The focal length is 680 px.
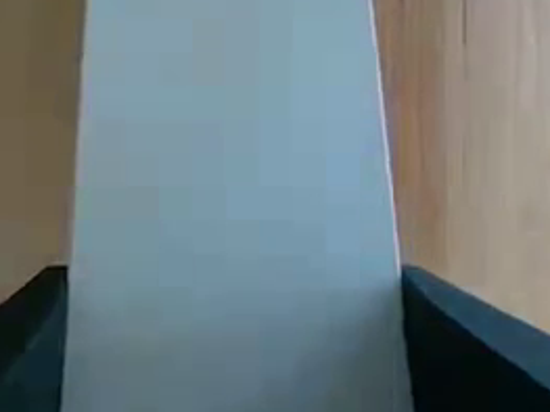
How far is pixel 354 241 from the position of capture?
0.095 m

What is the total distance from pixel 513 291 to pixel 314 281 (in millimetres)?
100

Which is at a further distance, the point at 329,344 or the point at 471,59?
the point at 471,59

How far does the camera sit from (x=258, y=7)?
0.105 metres

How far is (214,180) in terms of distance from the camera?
0.094 metres

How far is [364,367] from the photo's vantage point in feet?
0.296

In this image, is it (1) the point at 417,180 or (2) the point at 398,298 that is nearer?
(2) the point at 398,298

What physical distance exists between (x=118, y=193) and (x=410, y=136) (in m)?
0.105

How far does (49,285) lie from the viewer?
9.1cm

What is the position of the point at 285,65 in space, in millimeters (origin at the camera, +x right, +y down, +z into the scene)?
(1, -21, 102)

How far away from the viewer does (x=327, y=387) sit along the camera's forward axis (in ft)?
0.289

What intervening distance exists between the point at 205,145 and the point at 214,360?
30 mm

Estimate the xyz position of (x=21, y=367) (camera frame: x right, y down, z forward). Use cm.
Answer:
(-2.8, 1.7, 7.1)

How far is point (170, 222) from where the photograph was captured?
0.091m

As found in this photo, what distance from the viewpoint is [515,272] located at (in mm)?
178

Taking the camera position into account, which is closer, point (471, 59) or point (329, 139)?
point (329, 139)

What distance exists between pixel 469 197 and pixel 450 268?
0.79 inches
